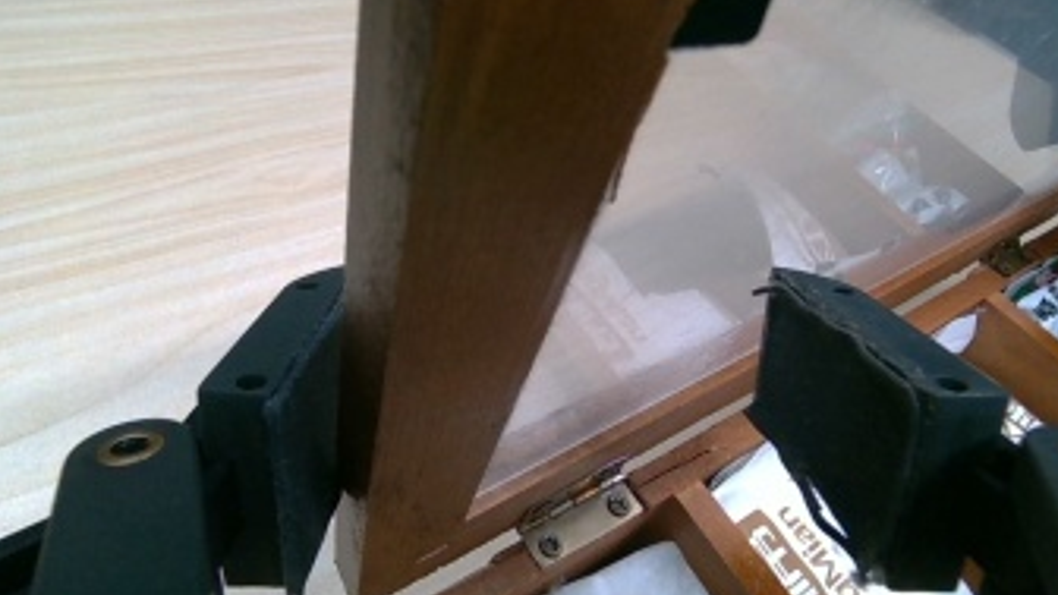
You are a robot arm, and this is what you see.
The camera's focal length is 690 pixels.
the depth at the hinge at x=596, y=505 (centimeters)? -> 12.8
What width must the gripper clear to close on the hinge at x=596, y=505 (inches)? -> 0.4
